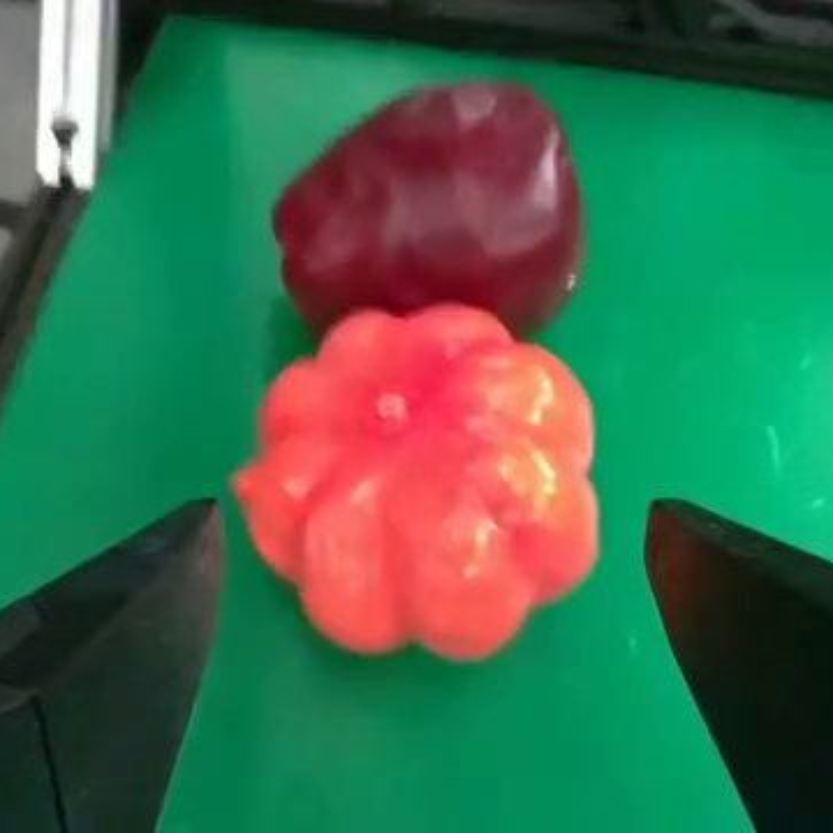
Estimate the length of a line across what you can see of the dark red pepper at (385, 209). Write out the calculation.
Actual size: about 8.2 cm
Edge pixels: (276, 209), (581, 209)
Apparent size = 581 - 276 = 305 px
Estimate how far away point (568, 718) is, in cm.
18.4
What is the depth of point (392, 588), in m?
0.147
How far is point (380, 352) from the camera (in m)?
0.164
